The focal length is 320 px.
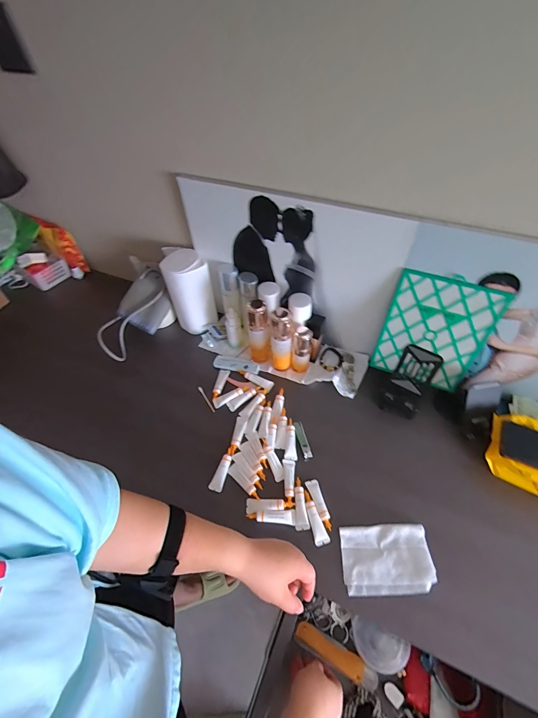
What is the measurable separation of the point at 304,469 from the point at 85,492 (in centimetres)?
38.9

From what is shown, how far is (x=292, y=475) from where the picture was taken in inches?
23.15

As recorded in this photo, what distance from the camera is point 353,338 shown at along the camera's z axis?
730mm

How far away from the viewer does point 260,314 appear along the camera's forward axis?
2.102 ft

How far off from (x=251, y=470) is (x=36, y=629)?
394 millimetres

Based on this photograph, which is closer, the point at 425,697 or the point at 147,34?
the point at 147,34

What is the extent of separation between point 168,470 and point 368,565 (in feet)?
1.255

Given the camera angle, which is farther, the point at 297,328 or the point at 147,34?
the point at 297,328

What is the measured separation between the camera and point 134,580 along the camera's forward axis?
380 millimetres

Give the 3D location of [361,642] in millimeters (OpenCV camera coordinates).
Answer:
(146, 449, 510)

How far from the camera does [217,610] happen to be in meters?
1.287

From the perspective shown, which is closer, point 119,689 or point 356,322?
point 119,689

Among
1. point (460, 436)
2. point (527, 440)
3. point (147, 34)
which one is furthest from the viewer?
point (527, 440)

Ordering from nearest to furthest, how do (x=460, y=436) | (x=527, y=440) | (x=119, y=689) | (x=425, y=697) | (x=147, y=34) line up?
(x=147, y=34), (x=119, y=689), (x=425, y=697), (x=460, y=436), (x=527, y=440)

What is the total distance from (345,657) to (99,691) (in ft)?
1.358

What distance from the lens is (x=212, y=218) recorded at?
2.134 feet

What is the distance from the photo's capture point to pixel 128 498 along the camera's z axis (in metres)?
0.374

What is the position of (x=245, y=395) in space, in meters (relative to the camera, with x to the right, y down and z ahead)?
(-0.051, 0.078, 0.693)

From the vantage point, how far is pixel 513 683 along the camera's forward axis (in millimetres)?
425

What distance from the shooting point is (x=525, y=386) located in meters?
0.631

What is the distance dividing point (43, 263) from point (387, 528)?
109.0 cm

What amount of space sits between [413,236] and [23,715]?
2.129 ft

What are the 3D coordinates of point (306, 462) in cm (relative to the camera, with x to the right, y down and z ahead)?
(7.1, 19.6, 60.8)
